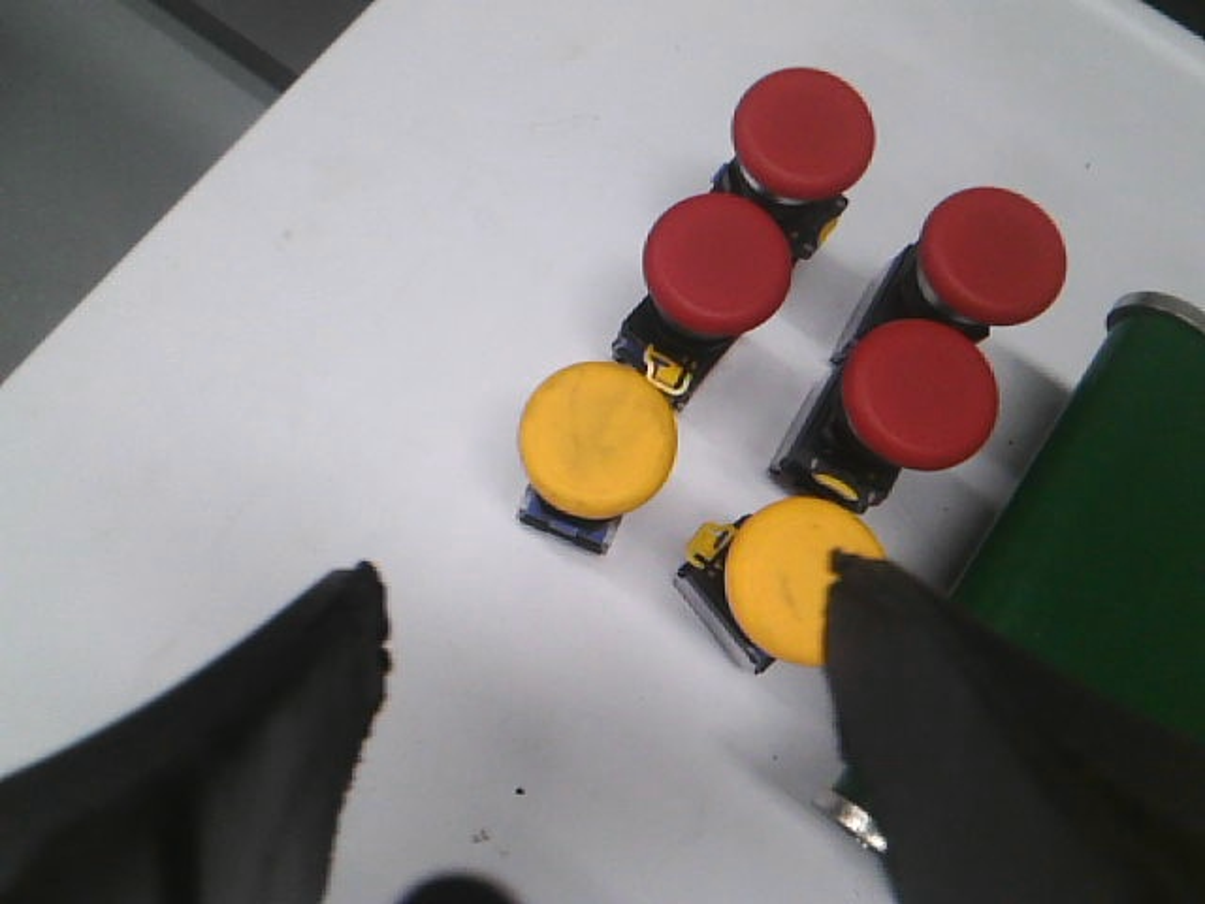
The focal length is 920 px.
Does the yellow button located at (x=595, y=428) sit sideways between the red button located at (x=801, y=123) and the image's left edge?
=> yes
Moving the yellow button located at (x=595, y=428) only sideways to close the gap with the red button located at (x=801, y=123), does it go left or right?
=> right
